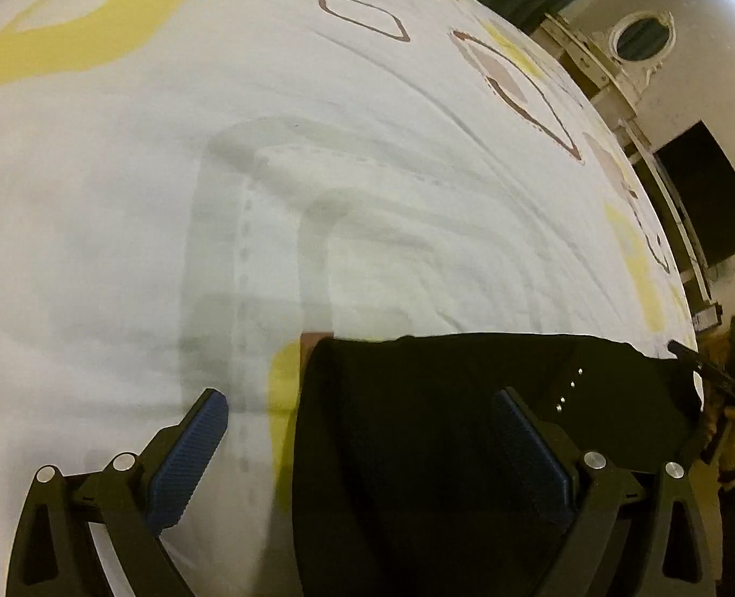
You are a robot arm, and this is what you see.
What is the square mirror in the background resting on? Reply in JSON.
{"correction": "The mirror is oval, not square.", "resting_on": "a pale piece of furniture"}

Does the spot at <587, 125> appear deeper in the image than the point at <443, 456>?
yes

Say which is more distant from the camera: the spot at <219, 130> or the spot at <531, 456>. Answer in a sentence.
Of the spot at <219, 130> and the spot at <531, 456>, the one sitting further away is the spot at <219, 130>.

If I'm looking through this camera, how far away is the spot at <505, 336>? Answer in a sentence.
The spot at <505, 336> is at a depth of 17cm.

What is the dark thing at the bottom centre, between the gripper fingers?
It is a piece of black fabric, probably a garment, with a short row of small shiny dots.

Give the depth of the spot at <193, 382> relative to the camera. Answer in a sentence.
The estimated depth of the spot at <193, 382> from the camera is 10cm.

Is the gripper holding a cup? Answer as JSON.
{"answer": "no"}

